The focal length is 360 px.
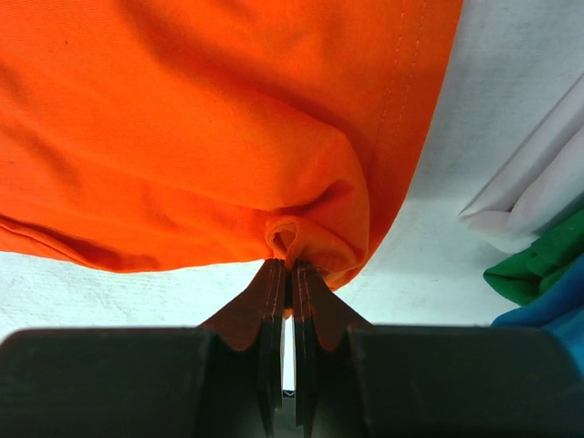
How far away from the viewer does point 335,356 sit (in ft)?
0.134

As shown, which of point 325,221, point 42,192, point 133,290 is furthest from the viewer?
point 133,290

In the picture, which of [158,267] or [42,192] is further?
[158,267]

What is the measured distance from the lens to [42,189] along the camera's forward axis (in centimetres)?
17.3

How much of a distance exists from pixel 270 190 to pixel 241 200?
0.055 feet

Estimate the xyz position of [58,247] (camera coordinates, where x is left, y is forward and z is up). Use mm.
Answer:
(131, 201, -17)

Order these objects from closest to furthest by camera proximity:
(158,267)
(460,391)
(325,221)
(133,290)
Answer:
(460,391), (325,221), (158,267), (133,290)

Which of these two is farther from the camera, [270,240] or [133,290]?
[133,290]

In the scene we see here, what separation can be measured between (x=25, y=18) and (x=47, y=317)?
22.9cm

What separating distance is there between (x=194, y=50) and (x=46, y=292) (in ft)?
0.715

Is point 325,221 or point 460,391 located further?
point 325,221

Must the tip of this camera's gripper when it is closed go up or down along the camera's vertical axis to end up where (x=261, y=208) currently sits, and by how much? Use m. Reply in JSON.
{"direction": "up", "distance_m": 0.023}

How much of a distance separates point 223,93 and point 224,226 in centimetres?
6.6

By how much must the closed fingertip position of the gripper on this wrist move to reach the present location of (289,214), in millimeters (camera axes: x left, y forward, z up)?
(-3, 4, 20)

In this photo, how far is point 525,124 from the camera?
13.6cm

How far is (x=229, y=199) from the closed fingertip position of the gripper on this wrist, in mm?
37

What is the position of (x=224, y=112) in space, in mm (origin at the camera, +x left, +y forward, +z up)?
(24, 131, 38)

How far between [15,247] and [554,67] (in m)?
0.276

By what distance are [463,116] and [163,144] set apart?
0.118 metres

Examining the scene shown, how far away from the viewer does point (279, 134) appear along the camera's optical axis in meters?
0.132

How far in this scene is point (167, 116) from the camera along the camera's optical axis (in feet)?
0.451

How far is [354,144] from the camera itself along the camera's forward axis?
0.468ft

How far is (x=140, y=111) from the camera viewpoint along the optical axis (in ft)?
0.456

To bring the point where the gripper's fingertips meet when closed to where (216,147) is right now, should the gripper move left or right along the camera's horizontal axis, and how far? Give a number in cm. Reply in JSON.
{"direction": "left", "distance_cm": 2.6}

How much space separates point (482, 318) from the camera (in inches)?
8.28

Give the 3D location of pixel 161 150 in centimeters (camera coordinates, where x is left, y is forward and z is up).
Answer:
(5.3, 14.8, 2.8)

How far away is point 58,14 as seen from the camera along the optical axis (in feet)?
0.390
